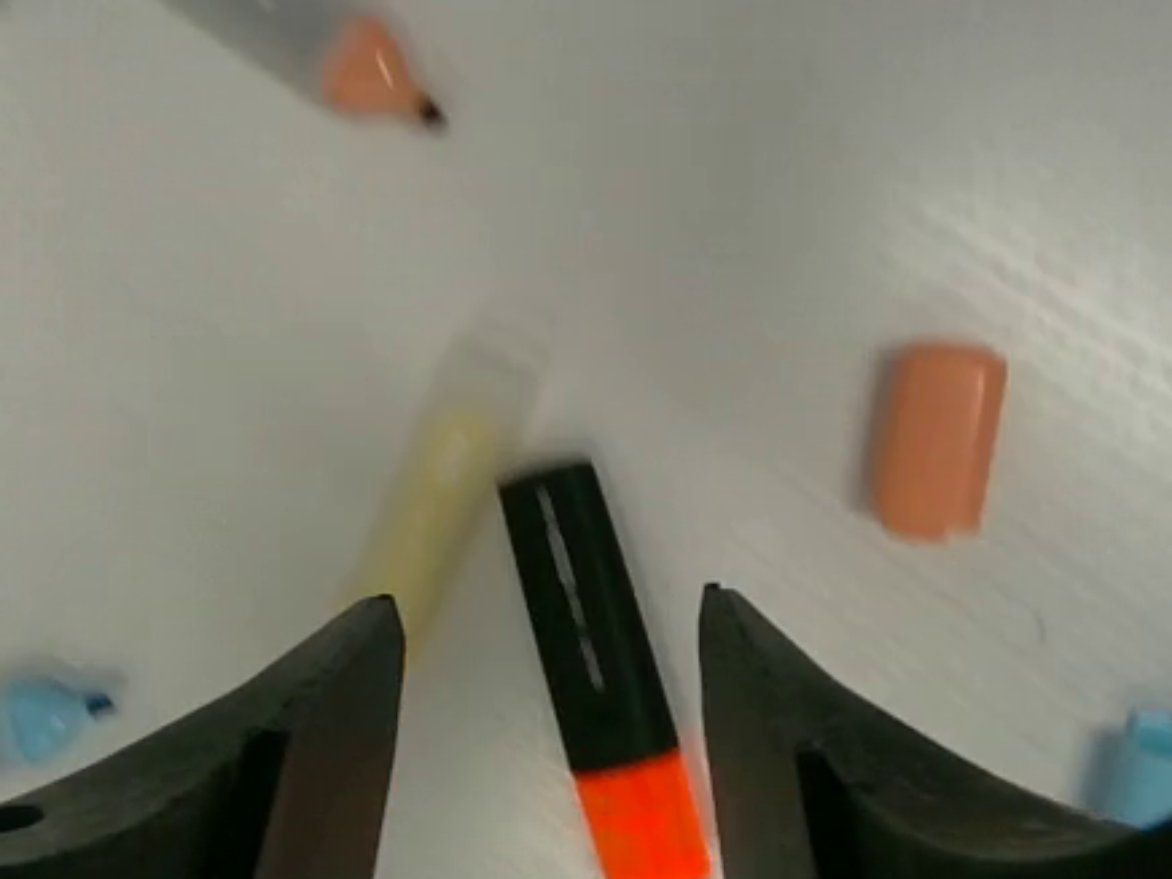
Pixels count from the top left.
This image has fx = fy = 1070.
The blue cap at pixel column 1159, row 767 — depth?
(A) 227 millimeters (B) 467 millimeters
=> (A) 227 millimeters
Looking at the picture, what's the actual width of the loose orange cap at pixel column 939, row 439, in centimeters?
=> 2.4 centimeters.
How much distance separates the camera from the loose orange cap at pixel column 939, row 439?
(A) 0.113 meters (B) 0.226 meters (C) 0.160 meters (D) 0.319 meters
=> (B) 0.226 meters
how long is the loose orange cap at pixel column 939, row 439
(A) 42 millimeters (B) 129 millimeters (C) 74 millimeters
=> (A) 42 millimeters
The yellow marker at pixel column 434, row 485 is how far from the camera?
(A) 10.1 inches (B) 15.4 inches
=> (A) 10.1 inches
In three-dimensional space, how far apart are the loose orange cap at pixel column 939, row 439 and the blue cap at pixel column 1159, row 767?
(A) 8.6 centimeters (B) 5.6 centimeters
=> (A) 8.6 centimeters
